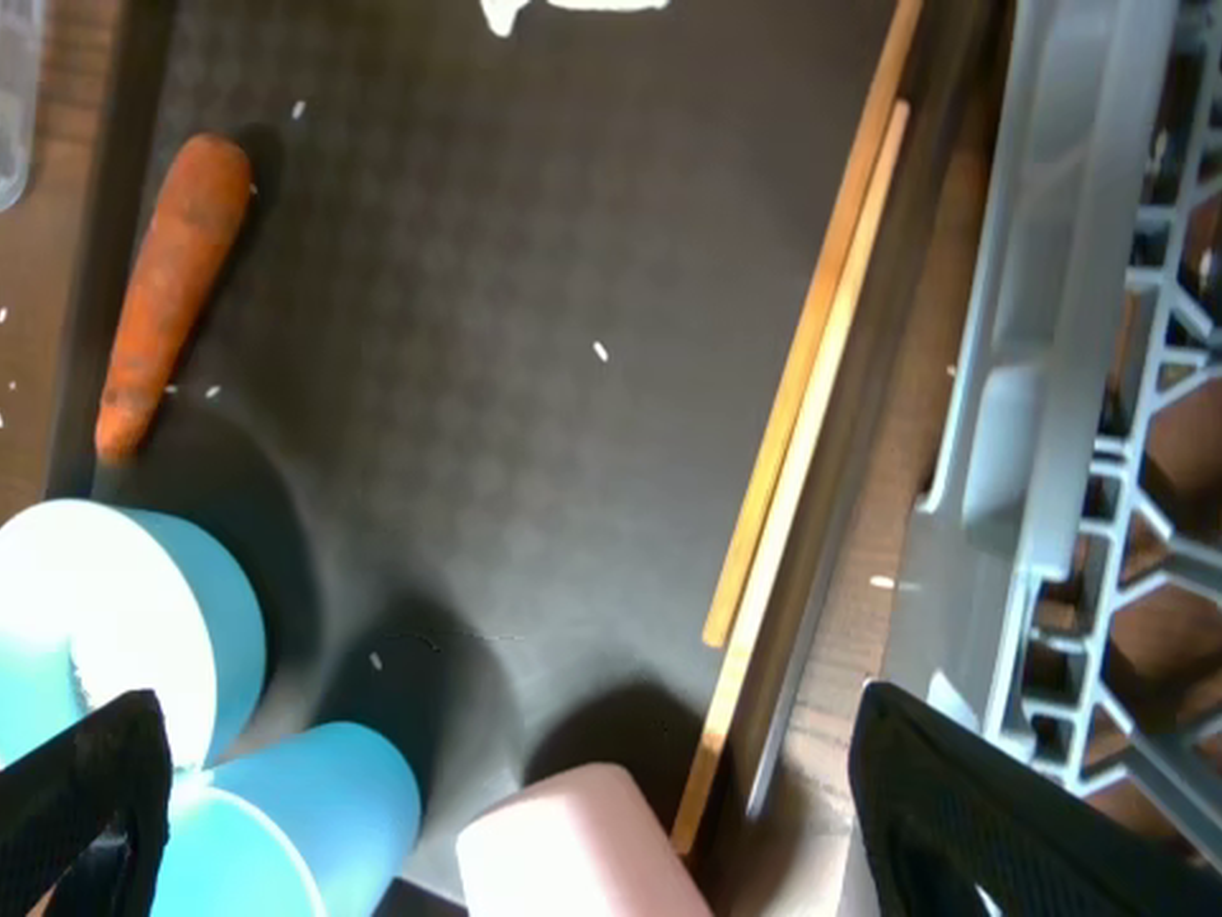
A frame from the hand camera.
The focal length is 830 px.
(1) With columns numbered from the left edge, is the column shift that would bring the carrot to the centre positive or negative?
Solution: Positive
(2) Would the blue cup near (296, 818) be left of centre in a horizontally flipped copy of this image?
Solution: No
